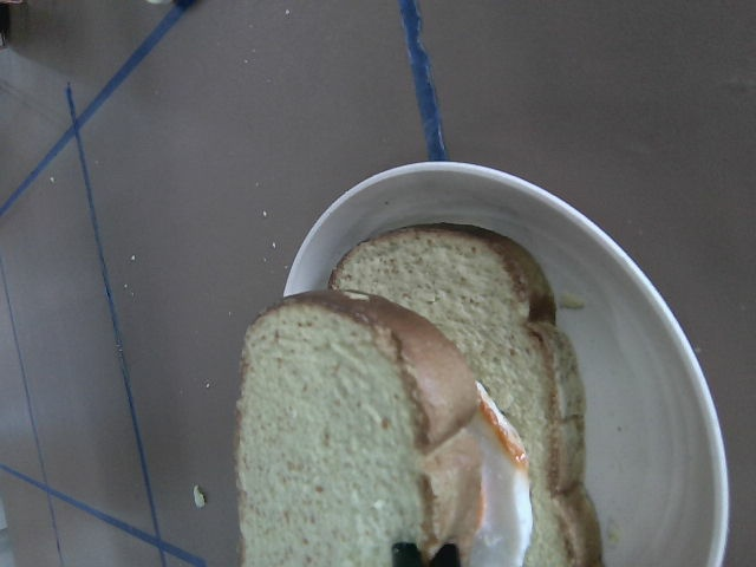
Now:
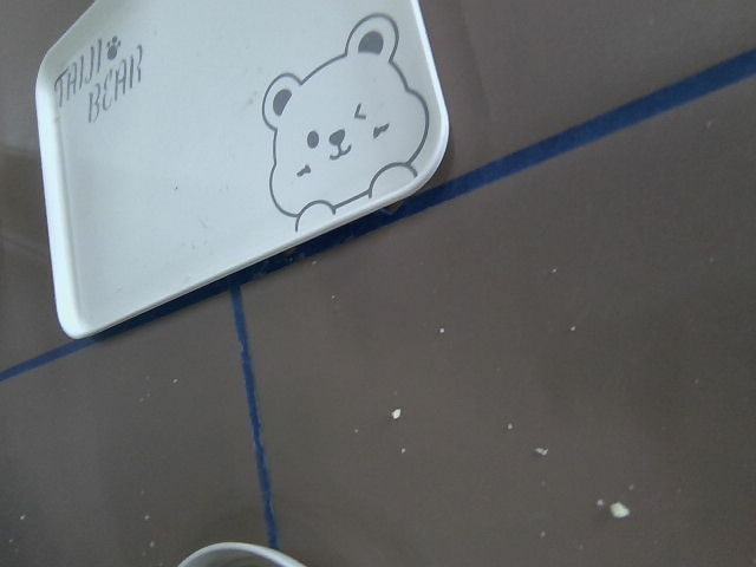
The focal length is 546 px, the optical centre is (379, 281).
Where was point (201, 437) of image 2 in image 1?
[327, 82]
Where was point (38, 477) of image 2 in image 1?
[142, 210]
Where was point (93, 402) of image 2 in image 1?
[189, 94]
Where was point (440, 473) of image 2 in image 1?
out of view
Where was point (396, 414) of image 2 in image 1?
out of view
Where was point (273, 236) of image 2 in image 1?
out of view
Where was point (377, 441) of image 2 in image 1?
out of view
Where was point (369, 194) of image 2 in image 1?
out of view
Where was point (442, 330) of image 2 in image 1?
out of view
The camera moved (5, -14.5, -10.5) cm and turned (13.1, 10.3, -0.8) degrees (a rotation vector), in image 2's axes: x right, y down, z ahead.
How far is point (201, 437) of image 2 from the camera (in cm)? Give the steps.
In image 1: (327, 82)
Lens distortion: small
With the camera's turn undone = (327, 82) rotated by (-13.1, -10.3, 0.8) degrees = (232, 210)
Parallax in y = 210 - 437 = -227 px
Pixels from centre = 210 - 281 = -71 px
Depth = (focal length * move down - pixels from centre * move ahead) / parallax = (546 * (-14.5) - (-71) * (-10.5)) / (-227) = (-7917 - 745.5) / (-227) = -8662.5 / (-227) = 38.2 cm
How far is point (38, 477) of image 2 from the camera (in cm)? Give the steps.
In image 1: (142, 210)
Lens distortion: small
With the camera's turn undone = (142, 210) rotated by (-13.1, -10.3, 0.8) degrees = (15, 331)
Parallax in y = 331 - 477 = -146 px
Pixels from centre = 331 - 281 = 50 px
Depth = (focal length * move down - pixels from centre * move ahead) / parallax = (546 * (-14.5) - 50 * (-10.5)) / (-146) = (-7917 - (-525)) / (-146) = -7392 / (-146) = 50.6 cm
